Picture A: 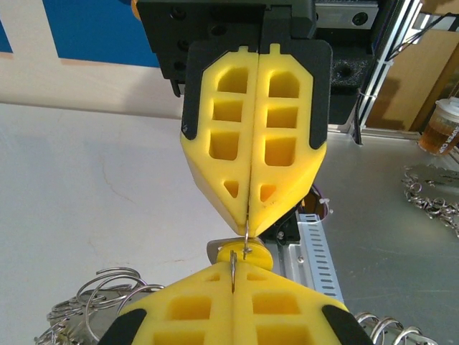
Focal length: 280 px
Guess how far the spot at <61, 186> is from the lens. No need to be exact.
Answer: Approximately 537 mm.
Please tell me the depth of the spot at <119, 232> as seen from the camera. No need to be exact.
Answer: Approximately 468 mm.
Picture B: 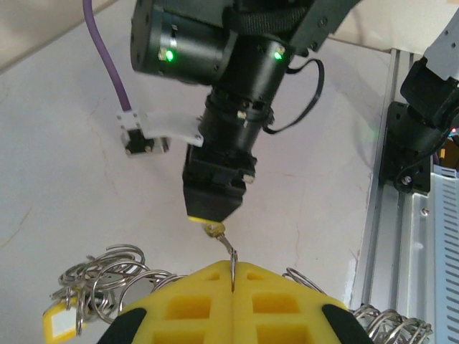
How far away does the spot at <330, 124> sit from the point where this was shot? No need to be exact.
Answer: Approximately 494 mm.
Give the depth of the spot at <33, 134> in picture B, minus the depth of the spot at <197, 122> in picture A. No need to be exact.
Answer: 361 mm.
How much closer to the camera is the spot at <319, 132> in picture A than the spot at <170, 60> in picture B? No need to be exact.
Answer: 91 mm.
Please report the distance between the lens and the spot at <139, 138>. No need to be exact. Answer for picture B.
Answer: Approximately 252 mm.
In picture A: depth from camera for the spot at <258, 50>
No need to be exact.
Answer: Approximately 102 mm.
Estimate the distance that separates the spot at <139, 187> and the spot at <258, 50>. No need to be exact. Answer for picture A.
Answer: Approximately 493 mm.
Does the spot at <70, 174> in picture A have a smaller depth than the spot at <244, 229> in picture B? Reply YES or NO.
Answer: NO.
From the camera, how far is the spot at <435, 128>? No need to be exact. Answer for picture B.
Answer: Approximately 392 mm.
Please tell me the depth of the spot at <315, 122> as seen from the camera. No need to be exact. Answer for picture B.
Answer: Approximately 495 mm.
